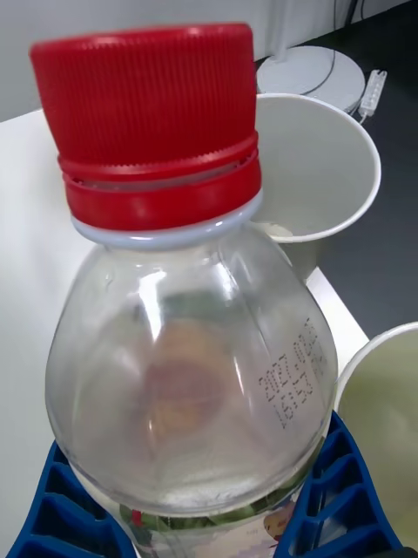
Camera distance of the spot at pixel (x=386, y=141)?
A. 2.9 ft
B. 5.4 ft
B
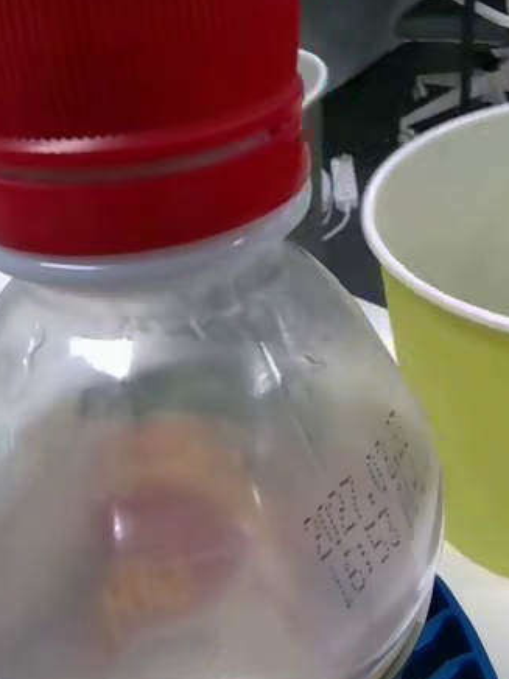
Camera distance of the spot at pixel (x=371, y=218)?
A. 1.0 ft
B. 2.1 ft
A
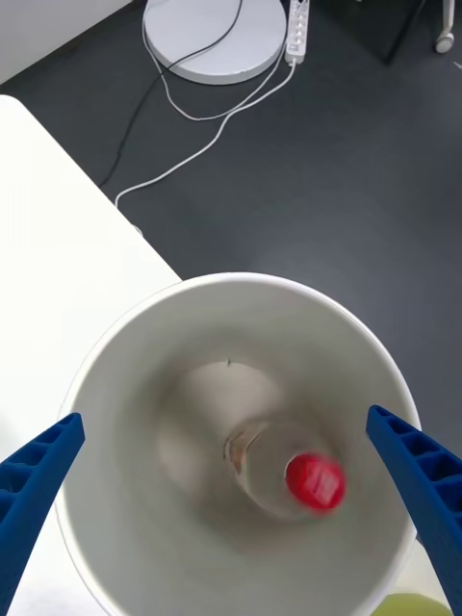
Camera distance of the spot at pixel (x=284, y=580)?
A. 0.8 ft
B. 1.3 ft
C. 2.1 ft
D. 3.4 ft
A
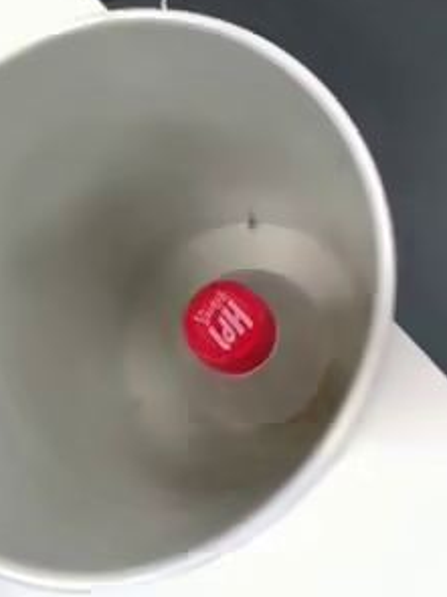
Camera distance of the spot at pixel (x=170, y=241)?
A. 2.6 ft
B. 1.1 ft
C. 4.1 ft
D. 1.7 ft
D
